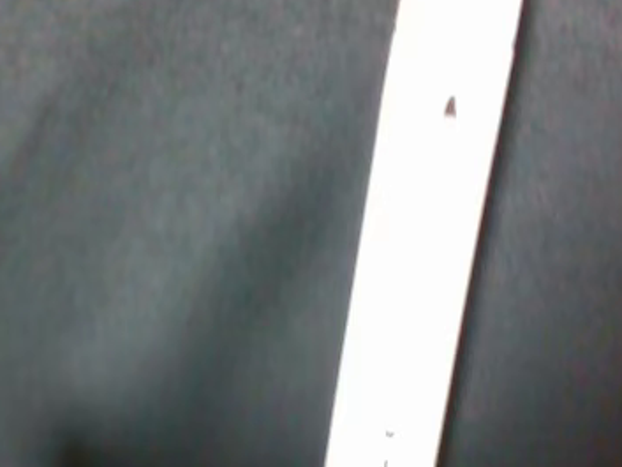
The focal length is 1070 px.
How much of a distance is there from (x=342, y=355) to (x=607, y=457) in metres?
0.044

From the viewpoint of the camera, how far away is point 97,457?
6.15 inches

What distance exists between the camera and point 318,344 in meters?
0.156

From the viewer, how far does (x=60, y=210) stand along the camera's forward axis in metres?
0.151

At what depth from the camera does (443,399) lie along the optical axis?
0.147 metres

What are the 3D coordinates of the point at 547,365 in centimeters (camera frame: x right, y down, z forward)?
(3.4, 1.9, 15.8)

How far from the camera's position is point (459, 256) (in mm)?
144

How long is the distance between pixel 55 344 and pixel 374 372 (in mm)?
47

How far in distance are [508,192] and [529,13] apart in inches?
0.96

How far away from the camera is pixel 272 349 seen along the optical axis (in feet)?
0.510

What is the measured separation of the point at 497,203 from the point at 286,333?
0.035 meters

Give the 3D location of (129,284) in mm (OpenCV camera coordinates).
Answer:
(-26, 7, 153)

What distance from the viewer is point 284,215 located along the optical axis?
153 mm

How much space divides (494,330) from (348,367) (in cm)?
2.5

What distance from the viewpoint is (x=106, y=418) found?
6.12 inches

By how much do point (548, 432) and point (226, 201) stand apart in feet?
0.191

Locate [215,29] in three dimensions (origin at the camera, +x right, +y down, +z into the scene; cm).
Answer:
(-1.3, -2.8, 14.9)

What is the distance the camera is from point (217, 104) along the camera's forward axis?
0.151m
